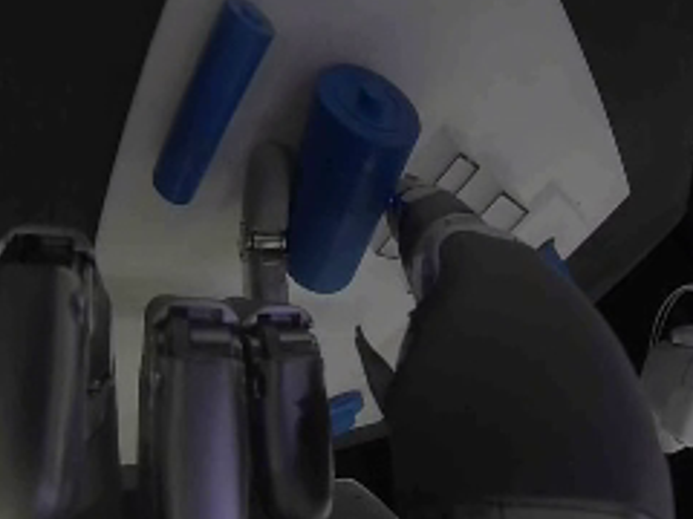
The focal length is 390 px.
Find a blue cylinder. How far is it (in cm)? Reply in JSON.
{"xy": [359, 136], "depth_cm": 9.8}
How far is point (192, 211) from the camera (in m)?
0.133
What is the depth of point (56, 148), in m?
0.098
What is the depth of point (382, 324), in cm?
26.2
